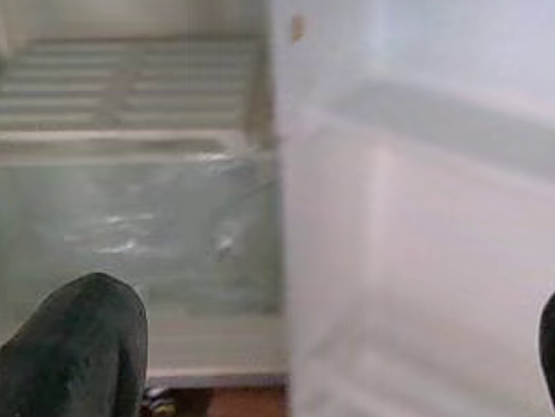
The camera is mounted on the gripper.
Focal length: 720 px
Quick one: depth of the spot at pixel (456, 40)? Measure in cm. Maybe 44.2 centimetres.
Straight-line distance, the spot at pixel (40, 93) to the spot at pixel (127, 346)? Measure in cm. approx 75.7 centimetres
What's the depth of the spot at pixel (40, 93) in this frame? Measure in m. It's roughly 0.797 metres from the lens.
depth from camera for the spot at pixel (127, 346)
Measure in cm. About 9.1 centimetres from the camera.
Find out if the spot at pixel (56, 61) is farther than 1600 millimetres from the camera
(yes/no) no
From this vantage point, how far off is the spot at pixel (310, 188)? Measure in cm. Roughly 48.5 centimetres.
